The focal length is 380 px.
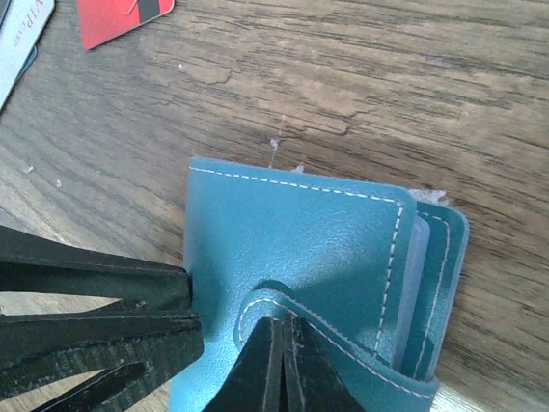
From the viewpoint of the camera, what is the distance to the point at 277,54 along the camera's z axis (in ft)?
0.37

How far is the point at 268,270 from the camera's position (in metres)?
0.10

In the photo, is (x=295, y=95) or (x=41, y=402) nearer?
(x=295, y=95)

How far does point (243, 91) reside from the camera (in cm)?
12.0

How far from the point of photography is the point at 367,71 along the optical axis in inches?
3.91

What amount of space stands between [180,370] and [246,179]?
0.183 ft

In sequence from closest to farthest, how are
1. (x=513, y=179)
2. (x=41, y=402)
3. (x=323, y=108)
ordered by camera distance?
(x=513, y=179) < (x=323, y=108) < (x=41, y=402)

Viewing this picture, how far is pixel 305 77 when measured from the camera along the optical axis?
0.11 metres

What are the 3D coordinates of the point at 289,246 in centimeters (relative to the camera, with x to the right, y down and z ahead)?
(0.4, 1.0, 9.6)

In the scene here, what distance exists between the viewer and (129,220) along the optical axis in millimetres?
154

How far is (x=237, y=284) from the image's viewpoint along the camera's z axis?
0.350 ft

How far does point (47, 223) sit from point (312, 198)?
0.15m

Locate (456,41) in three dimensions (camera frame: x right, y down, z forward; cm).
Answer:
(4.3, -3.9, 8.8)

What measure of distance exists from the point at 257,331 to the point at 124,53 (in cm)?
12.1

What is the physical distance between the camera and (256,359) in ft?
0.23

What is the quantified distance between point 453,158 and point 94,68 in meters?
0.14

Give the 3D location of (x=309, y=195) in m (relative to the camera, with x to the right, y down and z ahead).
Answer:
(0.009, -0.003, 0.093)

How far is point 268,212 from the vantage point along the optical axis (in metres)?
0.10

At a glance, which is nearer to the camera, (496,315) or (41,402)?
(496,315)

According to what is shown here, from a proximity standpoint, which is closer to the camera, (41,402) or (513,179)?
(513,179)

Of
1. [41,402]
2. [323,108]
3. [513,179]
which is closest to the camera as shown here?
[513,179]

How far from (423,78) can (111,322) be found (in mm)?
96

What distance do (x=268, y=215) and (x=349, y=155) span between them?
0.03m
